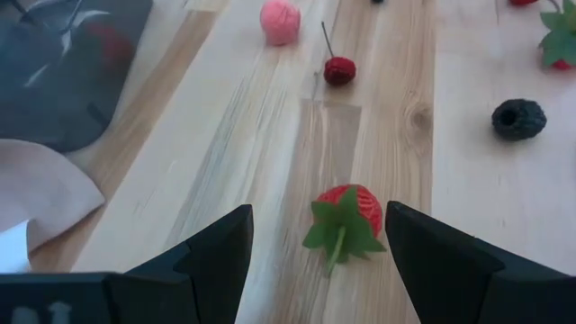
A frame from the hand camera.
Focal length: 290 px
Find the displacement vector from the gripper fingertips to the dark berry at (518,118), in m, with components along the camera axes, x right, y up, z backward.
0.115, 0.045, -0.048
